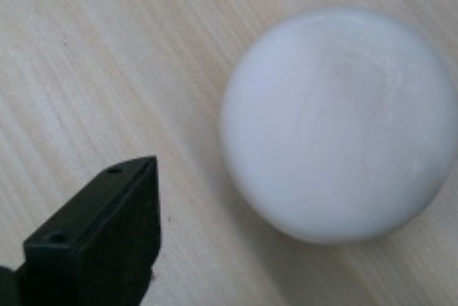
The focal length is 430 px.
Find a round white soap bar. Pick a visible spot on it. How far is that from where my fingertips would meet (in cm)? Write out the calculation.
Where the fingertips would meet: at (309, 173), depth ≈ 11.2 cm
Round white soap bar: at (338, 118), depth ≈ 11.1 cm
Ahead = object depth − fingertip depth = 11.1 − 11.2 = -0.1 cm
Right of the fingertips ≈ 0.7 cm
Down from the fingertips ≈ -1.4 cm
Distance = √(ahead² + right² + down²) = √((-0.1)² + 0.7² + (-1.4)²) = 1.6 cm
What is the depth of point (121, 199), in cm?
7.7
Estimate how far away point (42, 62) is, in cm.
15.0
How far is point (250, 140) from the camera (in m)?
0.11
